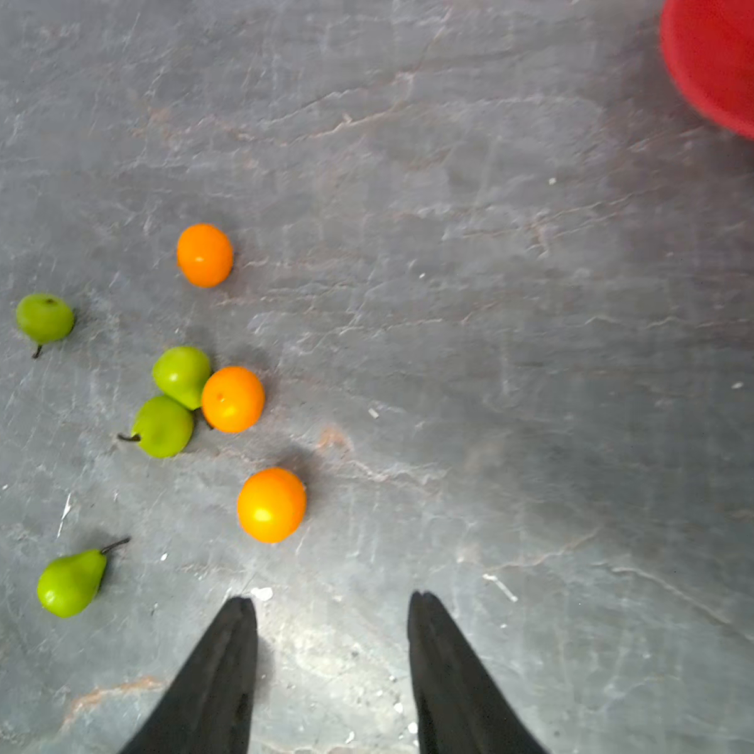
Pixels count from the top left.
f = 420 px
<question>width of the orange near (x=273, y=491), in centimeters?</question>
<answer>3.2 cm.</answer>
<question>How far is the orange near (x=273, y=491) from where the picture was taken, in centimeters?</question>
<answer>20.1 cm.</answer>
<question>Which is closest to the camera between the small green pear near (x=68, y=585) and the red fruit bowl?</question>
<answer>The red fruit bowl.</answer>
